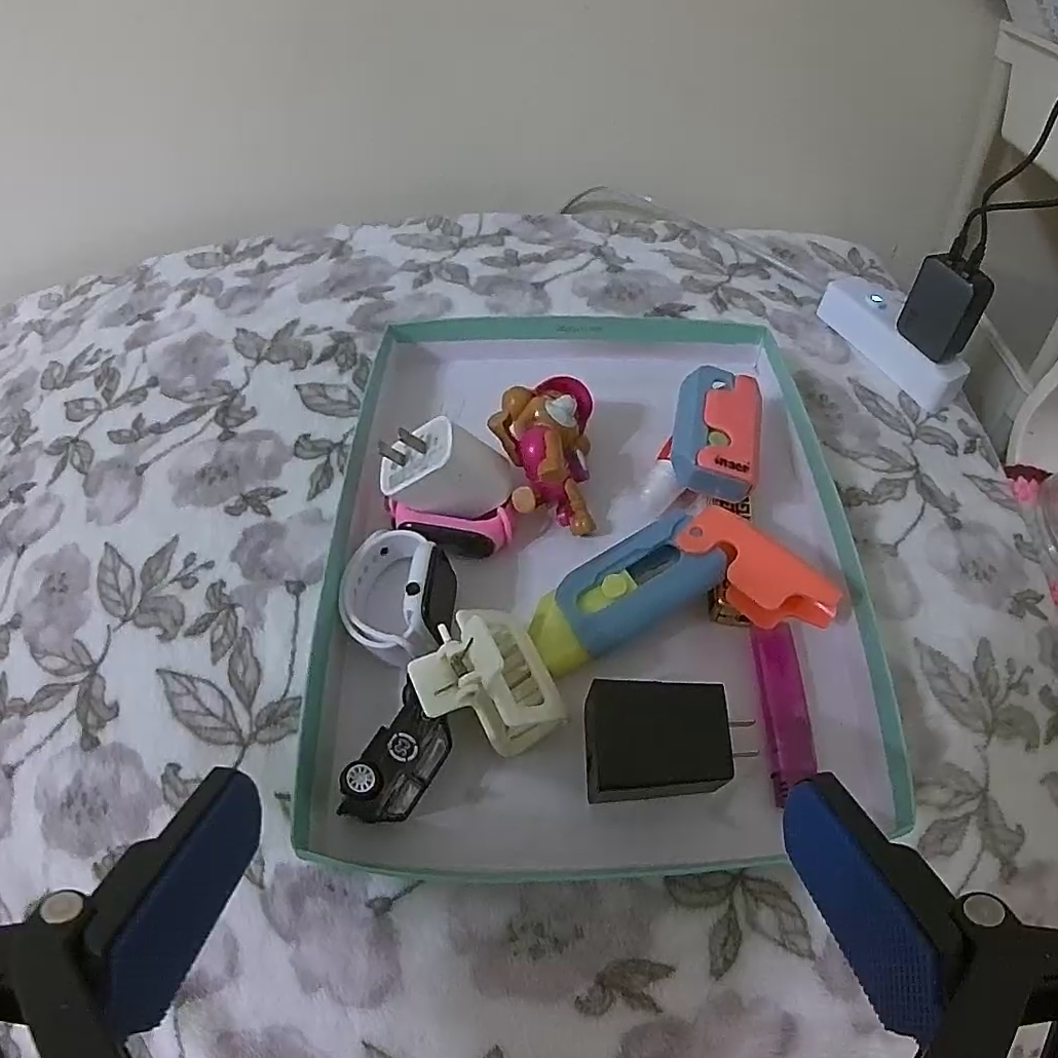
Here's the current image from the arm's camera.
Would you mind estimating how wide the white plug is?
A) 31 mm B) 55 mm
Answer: B
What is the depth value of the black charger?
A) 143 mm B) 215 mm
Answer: B
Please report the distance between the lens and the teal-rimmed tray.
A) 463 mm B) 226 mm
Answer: B
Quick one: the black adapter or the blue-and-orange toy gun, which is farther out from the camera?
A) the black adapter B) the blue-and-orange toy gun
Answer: A
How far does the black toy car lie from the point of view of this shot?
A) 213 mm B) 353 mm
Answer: A
